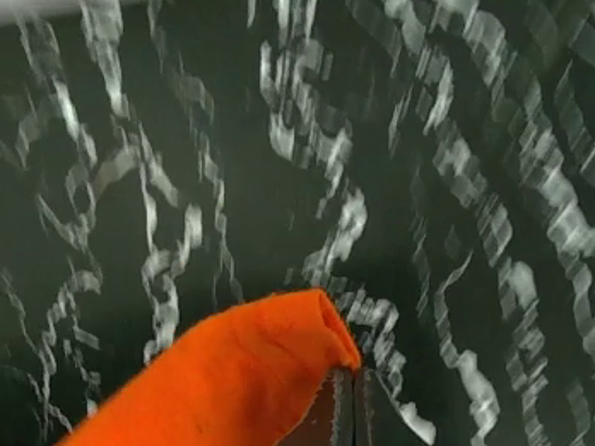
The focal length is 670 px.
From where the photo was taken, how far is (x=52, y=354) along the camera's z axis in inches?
16.28

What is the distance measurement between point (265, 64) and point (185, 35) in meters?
0.059

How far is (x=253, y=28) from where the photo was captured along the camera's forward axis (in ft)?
1.638

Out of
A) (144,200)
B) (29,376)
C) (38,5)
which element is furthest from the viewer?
(38,5)

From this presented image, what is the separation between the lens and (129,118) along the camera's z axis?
469mm

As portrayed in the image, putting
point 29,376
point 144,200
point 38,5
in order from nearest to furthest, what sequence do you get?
point 29,376
point 144,200
point 38,5

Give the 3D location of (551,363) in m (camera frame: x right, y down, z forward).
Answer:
(0.170, 0.093, 0.428)

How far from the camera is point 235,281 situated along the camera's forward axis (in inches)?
17.14

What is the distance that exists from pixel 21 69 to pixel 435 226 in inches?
11.68

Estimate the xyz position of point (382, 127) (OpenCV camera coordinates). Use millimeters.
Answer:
(60, -67, 479)

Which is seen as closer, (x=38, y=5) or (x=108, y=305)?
(x=108, y=305)

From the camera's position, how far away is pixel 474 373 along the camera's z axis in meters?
0.423

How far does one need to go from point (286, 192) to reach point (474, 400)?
0.610 ft

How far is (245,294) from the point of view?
1.420 feet

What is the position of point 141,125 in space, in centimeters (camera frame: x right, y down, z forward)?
(-10.3, -6.4, 46.8)

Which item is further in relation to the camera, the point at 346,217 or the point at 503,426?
the point at 346,217

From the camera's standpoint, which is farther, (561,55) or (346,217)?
(561,55)

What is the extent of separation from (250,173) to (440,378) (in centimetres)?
18.6

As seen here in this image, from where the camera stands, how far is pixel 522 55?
50.7 centimetres

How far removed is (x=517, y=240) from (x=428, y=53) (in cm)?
15.3

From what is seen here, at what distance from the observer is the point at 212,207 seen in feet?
1.481

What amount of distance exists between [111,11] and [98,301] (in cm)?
20.8

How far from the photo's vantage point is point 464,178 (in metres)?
0.469
